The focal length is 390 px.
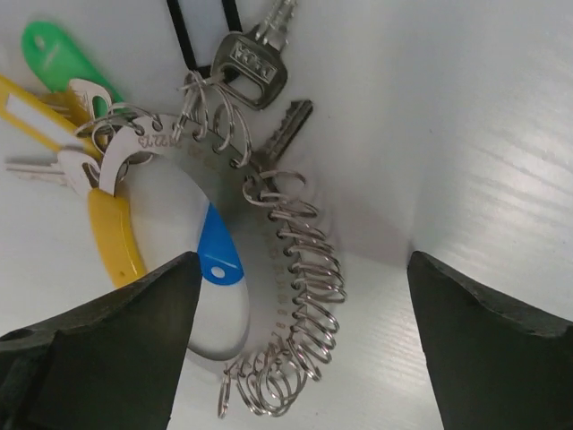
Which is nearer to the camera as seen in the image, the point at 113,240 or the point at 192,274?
the point at 192,274

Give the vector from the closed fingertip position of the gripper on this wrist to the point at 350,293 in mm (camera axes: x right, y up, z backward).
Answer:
(20, -16, -13)

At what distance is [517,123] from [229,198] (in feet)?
0.338

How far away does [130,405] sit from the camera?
9.3 cm

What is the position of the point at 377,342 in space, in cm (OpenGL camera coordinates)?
(4.1, -5.7, -16.9)

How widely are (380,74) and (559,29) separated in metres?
0.053

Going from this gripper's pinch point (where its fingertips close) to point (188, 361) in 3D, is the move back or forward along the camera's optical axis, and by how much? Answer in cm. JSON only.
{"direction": "forward", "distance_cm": 5.4}

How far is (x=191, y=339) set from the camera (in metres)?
0.196

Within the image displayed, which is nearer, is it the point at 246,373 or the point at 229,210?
the point at 229,210

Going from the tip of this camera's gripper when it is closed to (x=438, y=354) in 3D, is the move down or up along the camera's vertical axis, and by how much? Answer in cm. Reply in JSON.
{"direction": "down", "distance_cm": 2.6}

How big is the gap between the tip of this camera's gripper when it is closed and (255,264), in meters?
0.023

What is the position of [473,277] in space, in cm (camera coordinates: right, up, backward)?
(7.3, -2.4, -14.5)

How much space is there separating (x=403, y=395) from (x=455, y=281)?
0.098 meters

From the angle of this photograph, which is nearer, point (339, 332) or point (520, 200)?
point (520, 200)

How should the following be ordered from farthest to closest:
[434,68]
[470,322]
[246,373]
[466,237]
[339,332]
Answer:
1. [246,373]
2. [339,332]
3. [466,237]
4. [434,68]
5. [470,322]

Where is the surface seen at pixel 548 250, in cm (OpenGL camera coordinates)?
(9.5, -1.3, -13.4)

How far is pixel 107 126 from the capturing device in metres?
0.152

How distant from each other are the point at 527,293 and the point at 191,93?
0.146 metres

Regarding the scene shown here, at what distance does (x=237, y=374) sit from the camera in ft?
0.640

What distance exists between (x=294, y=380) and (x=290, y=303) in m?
0.049

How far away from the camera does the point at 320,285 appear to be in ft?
0.522

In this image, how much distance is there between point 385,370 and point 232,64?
14.5 centimetres

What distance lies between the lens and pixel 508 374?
7.5 cm

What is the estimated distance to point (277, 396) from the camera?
0.189m

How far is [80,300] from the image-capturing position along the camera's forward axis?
0.670 ft

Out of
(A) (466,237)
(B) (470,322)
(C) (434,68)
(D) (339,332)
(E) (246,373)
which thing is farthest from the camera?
(E) (246,373)

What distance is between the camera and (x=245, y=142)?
0.457 feet
